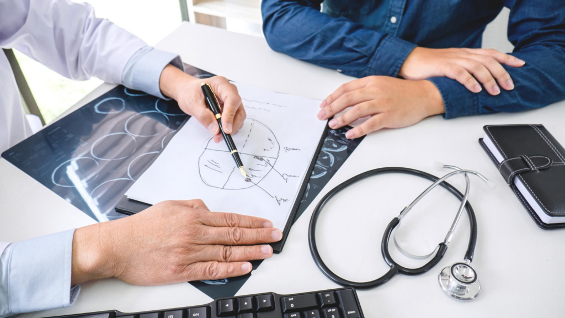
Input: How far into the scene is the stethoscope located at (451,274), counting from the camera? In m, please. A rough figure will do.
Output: 0.38 m.
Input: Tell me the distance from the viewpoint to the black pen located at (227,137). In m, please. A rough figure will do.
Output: 0.49 m.
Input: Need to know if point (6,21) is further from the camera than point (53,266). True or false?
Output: True.
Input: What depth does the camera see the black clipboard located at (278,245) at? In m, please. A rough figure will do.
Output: 0.41 m.
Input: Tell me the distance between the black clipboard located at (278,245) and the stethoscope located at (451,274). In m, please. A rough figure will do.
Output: 0.16 m.
